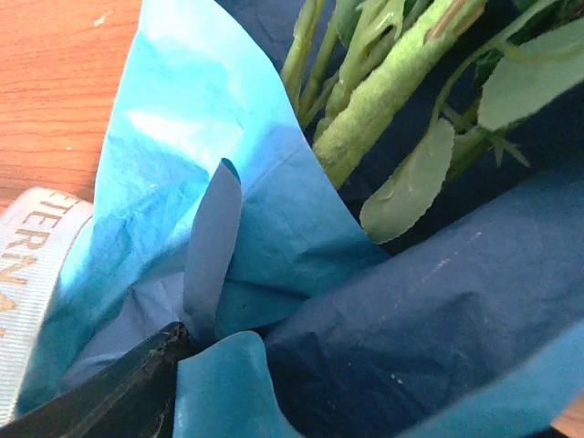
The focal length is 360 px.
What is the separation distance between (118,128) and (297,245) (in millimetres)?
77

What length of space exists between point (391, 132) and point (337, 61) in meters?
0.03

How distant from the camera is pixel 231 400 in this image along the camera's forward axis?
0.06 m

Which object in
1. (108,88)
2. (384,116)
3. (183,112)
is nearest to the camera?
(384,116)

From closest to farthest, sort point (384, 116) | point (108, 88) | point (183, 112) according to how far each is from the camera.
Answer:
point (384, 116) < point (183, 112) < point (108, 88)

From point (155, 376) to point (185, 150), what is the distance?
0.07 metres

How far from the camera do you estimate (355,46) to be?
85 millimetres

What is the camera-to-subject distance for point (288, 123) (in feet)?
0.29

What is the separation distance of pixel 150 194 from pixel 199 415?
72 mm

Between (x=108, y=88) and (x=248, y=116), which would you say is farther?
(x=108, y=88)

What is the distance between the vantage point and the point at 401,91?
79 millimetres

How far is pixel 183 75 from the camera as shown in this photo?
109mm

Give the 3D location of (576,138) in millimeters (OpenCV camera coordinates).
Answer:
(67, -19, 83)

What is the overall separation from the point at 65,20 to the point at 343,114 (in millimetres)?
151

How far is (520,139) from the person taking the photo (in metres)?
0.09

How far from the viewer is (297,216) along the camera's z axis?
0.08m

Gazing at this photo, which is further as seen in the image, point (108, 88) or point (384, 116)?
point (108, 88)

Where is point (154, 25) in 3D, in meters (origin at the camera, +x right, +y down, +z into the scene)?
(-0.043, -0.060, 0.111)

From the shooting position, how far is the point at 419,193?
80 mm

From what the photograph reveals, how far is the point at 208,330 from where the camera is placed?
8.1 centimetres

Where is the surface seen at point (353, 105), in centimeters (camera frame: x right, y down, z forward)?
(1.4, -2.6, 8.3)

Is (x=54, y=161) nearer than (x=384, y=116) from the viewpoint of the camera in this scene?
No
